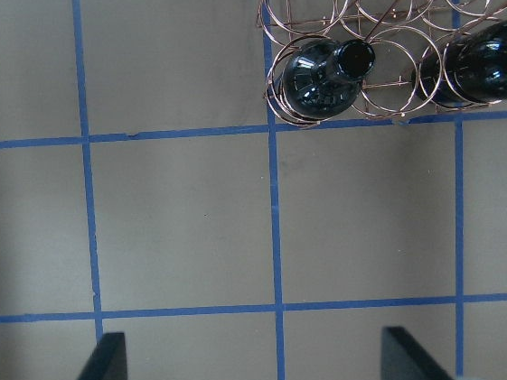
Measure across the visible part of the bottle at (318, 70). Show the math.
True span ≈ 7.1 cm
Edge pixels: (290, 56), (359, 92)
Apparent span = √((359 − 290)² + (92 − 56)²) = 78 px
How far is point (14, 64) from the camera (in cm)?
54.4
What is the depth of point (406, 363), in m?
0.13
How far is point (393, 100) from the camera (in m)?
0.53
